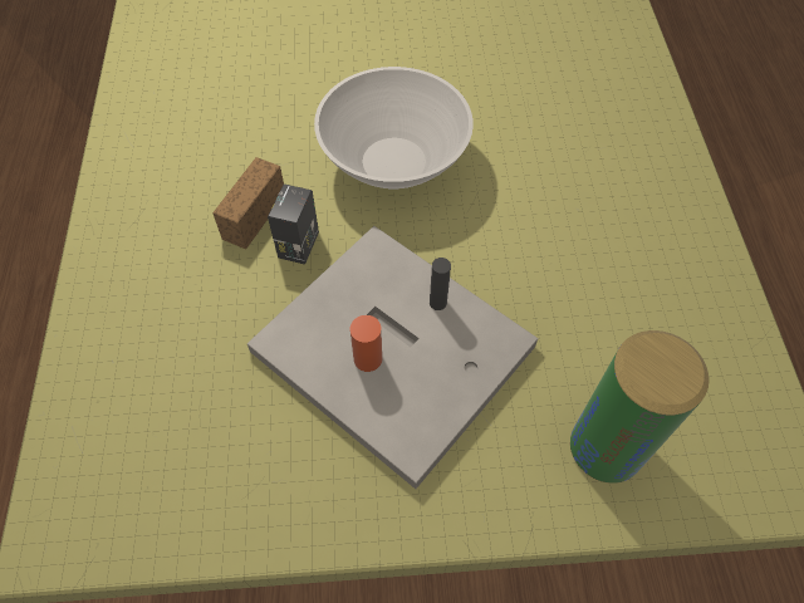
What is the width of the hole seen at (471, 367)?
10 mm.
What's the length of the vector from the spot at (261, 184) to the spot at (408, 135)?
151 mm.
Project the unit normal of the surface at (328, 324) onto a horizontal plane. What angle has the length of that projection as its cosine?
90 degrees.
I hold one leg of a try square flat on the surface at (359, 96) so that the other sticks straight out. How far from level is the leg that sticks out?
32 degrees.
